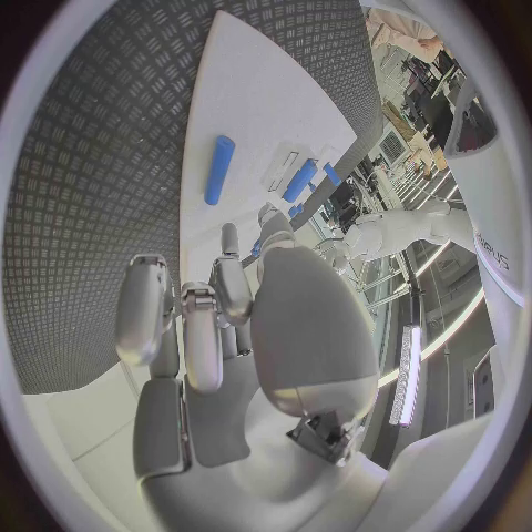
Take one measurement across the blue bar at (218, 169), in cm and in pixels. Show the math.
True size ~ 5.0 cm
Opposite edges: (211, 204), (226, 137)
Apparent size = sqrt((226 - 211)**2 + (204 - 137)**2) = 69 px
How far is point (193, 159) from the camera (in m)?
0.095
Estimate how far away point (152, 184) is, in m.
0.088
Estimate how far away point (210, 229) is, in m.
0.194
